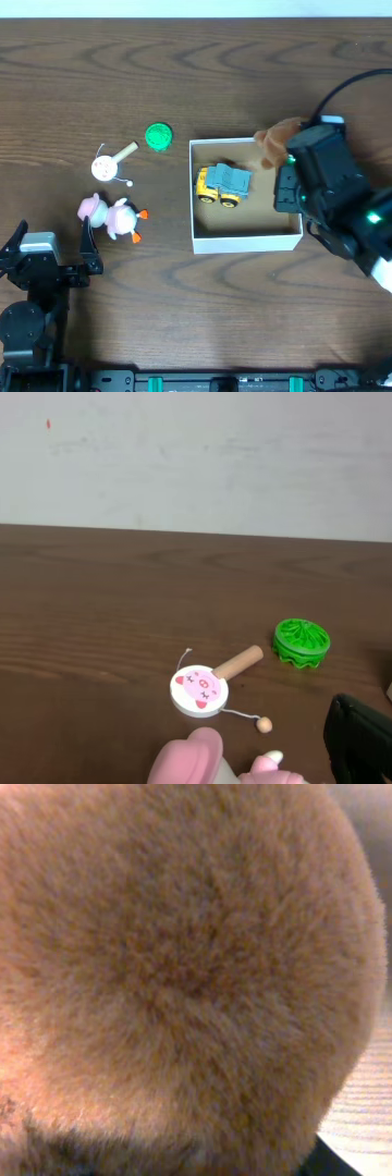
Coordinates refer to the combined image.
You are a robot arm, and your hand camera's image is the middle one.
How far away is the drum near (198, 691) from the hand's fingertips, in inches? Just the number. -> 8.5
How far in front of the end effector tip, along its axis, is the lid near (302, 641), in inches? Just the number. -> 8.3
Does reaching the lid near (302, 641) mean moving the hand left or right? -> right
